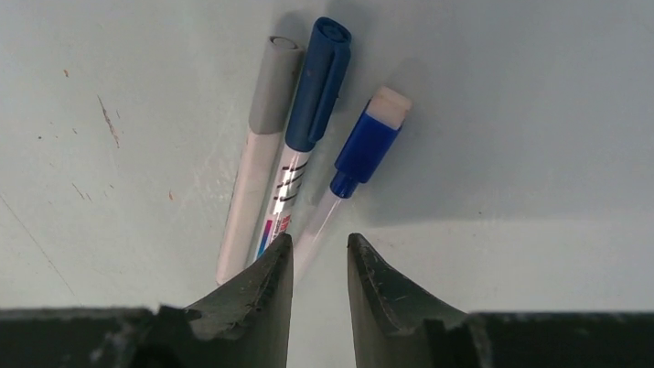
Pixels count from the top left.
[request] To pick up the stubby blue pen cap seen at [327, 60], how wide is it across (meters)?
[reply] My estimate is 0.012 m.
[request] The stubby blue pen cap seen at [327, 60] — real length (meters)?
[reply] I'd guess 0.041 m.
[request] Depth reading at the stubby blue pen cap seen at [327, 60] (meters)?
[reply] Its depth is about 0.114 m.
